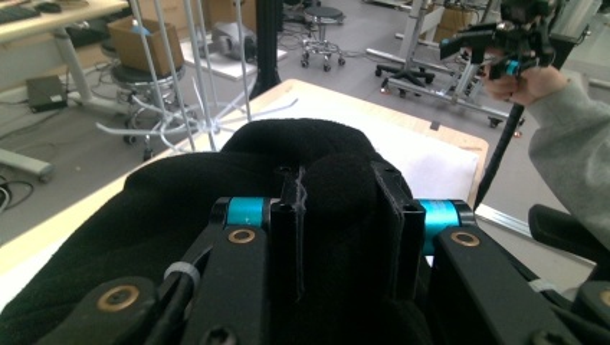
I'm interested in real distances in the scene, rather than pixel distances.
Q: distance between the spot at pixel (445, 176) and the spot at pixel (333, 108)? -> 34 cm
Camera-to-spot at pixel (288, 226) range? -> 8 cm
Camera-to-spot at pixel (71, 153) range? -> 158 cm
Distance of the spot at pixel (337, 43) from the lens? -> 315 cm
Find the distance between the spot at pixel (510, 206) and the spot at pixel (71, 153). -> 225 cm
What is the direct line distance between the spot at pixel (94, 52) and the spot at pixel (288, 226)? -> 297 cm
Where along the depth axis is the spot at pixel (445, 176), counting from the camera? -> 64 cm
